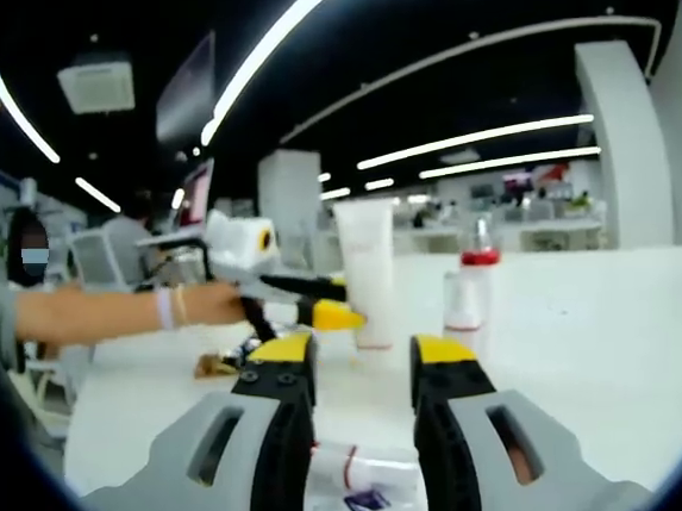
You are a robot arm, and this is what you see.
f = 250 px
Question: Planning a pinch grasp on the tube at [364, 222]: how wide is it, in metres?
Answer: It's about 0.048 metres across.

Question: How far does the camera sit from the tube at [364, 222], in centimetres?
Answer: The depth is 25.6 centimetres.

